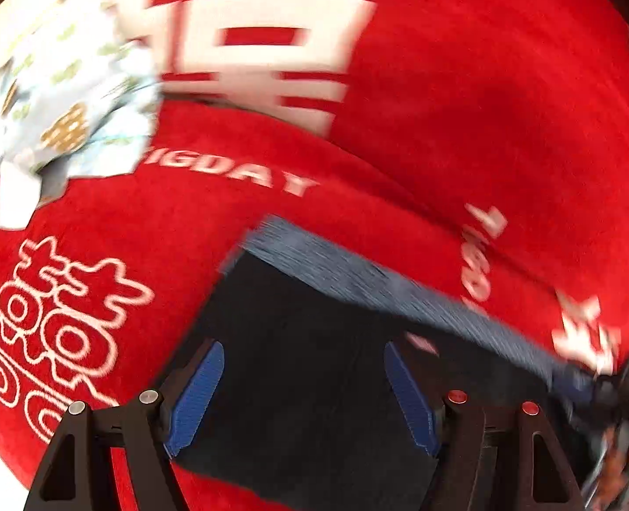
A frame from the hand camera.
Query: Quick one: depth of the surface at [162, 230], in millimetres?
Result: 178 mm
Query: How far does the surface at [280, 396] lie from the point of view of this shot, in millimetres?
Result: 146 mm
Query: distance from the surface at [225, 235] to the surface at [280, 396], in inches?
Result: 4.6 in
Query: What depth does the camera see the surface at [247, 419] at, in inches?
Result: 5.4 in
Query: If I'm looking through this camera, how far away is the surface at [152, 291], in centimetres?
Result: 15.8 cm
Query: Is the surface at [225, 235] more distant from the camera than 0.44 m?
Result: No
